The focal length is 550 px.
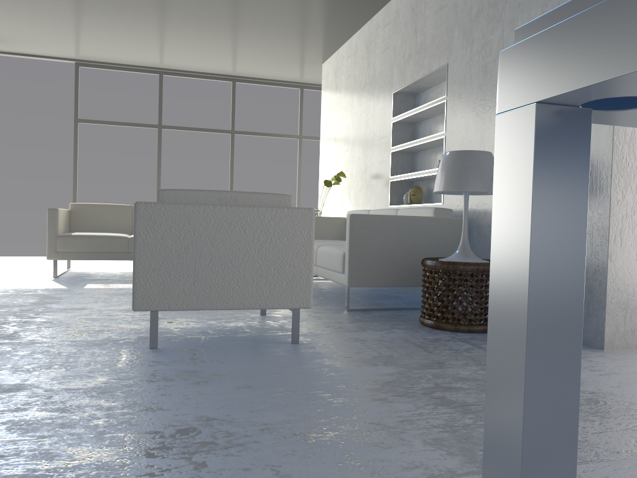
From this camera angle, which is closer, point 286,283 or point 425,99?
point 286,283

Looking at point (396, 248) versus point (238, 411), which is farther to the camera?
point (396, 248)

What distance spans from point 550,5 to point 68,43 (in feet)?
17.9

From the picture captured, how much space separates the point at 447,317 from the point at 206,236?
1421 mm

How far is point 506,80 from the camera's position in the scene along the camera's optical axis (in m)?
0.89

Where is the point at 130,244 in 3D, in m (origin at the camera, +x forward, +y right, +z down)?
(4.83, -1.65, 0.05)

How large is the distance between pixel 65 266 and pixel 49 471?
513 centimetres

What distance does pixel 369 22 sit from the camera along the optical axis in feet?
17.5

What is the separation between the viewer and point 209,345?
7.66ft

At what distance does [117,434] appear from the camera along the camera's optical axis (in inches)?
53.0

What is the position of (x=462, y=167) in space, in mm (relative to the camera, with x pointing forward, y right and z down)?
(2819, 736, -367)

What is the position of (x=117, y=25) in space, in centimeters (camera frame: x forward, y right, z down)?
(566, -206, -219)

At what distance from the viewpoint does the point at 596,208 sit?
8.29ft

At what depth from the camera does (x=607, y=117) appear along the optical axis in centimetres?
91

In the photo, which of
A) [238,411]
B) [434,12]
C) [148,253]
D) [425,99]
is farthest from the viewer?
[425,99]

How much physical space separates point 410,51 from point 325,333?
2.76 meters

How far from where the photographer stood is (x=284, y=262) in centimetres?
236

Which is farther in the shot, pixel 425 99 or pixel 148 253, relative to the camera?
pixel 425 99

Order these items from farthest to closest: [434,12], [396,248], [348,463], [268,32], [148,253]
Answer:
[268,32], [434,12], [396,248], [148,253], [348,463]

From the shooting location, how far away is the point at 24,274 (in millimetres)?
4904

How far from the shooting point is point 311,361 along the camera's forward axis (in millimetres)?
2100

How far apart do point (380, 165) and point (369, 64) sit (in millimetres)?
1054

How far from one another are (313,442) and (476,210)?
8.07 feet
